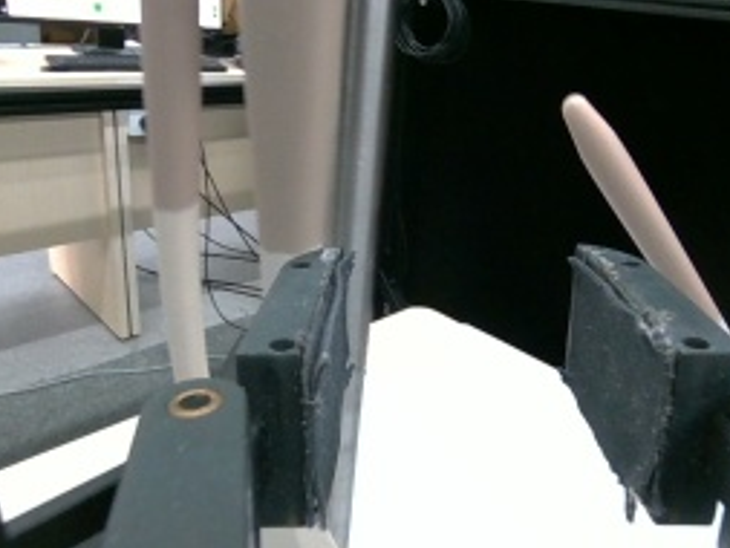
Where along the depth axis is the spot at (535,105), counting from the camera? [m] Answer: 1.295m.
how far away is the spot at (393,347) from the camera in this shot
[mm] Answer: 652mm.
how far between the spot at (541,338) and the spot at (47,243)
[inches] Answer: 48.3in.
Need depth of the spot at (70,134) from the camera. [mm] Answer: 1532mm.
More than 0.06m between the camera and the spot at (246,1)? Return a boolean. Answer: True
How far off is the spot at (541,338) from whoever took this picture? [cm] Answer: 142.8cm.
